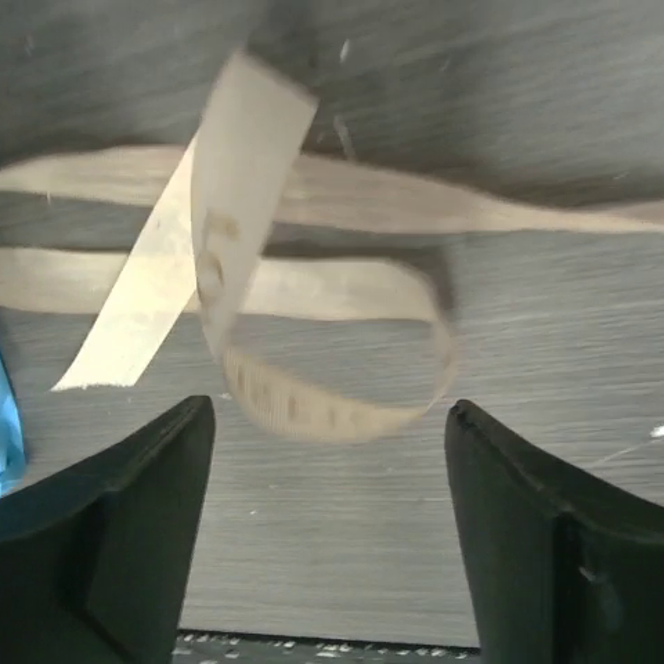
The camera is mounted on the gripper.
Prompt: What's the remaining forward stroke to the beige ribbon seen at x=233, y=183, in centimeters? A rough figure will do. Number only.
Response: 7

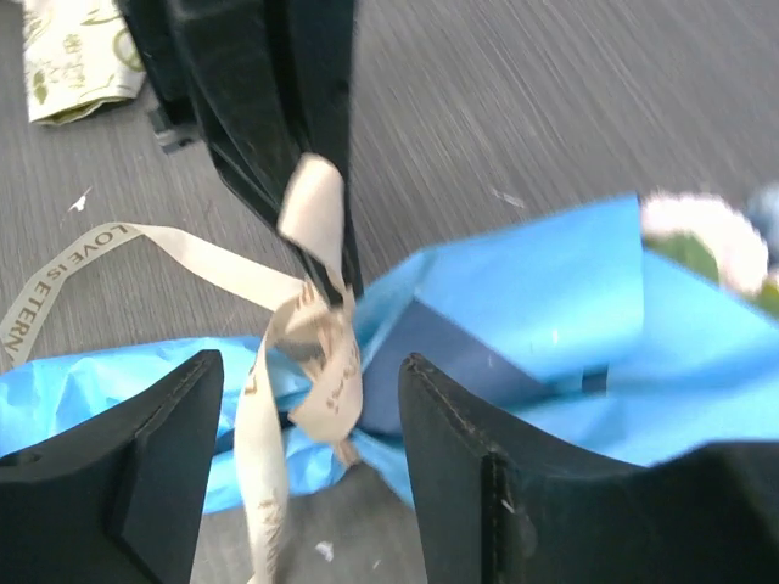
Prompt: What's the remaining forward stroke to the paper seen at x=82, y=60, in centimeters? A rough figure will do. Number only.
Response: 30

